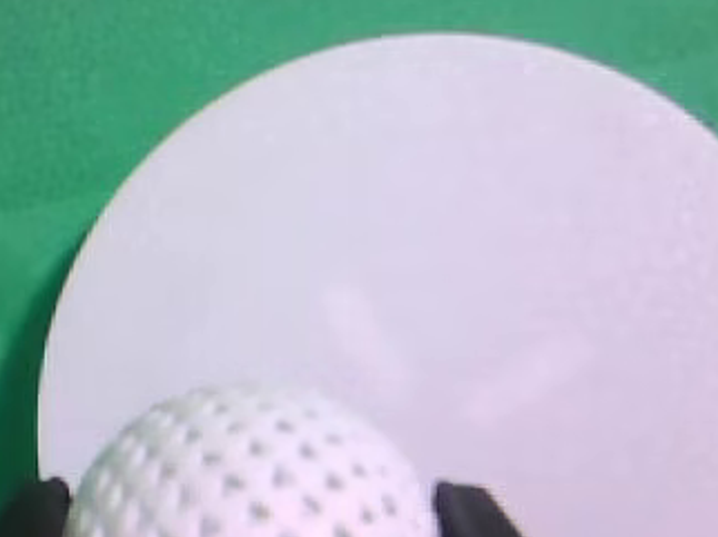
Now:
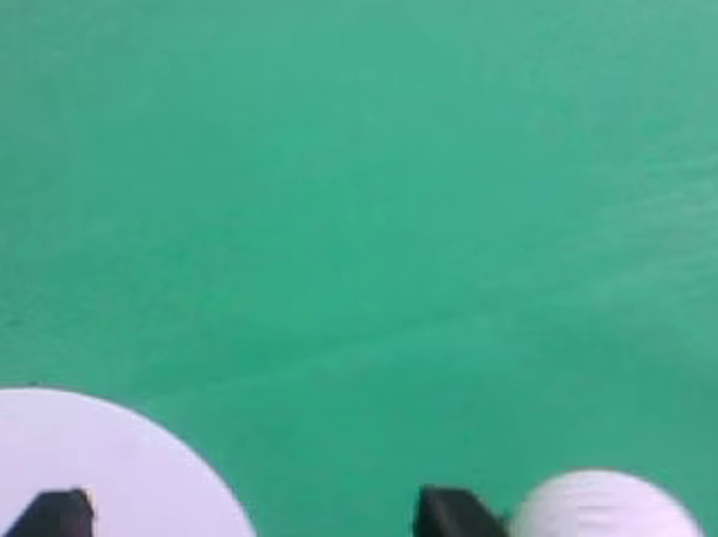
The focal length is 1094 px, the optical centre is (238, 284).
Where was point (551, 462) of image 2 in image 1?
out of view
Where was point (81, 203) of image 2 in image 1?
out of view
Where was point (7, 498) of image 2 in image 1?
[421, 200]
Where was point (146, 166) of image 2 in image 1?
out of view
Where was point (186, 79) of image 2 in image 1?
out of view
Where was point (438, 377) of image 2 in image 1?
out of view
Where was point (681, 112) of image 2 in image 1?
out of view
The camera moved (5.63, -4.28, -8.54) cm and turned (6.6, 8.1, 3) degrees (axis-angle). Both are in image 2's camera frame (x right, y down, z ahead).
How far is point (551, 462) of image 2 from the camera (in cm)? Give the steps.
Match in image 1: out of view, so can't triangulate
Depth ~ 24.4 cm
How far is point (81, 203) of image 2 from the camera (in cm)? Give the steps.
Match in image 1: out of view, so can't triangulate
Depth ~ 26.0 cm
